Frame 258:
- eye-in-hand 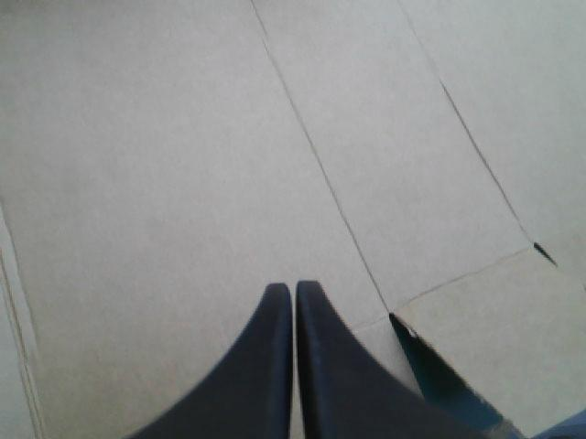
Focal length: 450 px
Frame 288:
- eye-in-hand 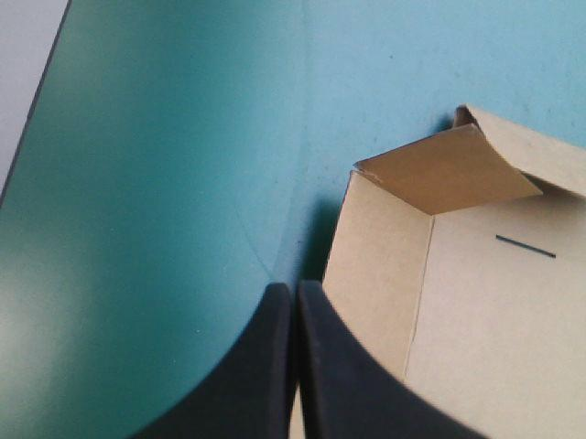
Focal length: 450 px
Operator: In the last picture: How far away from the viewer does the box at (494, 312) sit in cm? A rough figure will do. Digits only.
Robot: 35
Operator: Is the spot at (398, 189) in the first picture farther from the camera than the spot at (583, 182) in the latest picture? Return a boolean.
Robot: false
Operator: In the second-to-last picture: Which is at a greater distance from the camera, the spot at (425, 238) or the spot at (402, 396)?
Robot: spot at (425, 238)
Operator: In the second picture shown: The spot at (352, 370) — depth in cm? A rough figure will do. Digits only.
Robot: 8
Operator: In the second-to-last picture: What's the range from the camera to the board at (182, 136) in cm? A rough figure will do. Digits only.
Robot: 24
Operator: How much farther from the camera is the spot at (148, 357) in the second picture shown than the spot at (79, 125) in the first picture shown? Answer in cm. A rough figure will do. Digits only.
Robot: 6
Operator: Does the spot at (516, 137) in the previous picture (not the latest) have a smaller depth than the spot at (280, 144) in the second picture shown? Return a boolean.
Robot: true
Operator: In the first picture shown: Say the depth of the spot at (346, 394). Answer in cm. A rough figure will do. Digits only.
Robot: 7
